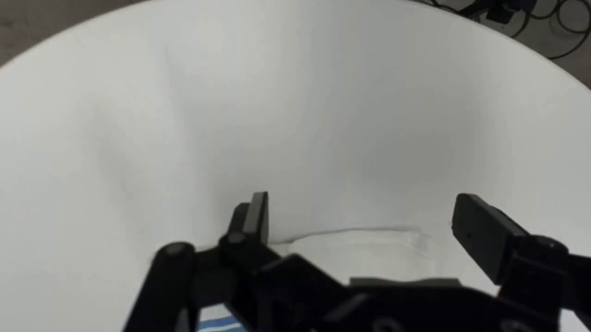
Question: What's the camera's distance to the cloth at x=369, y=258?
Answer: 326 millimetres

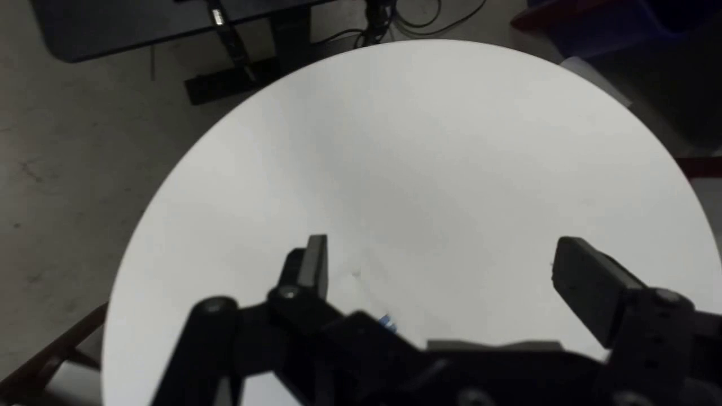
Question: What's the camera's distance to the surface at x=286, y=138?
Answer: 536 millimetres

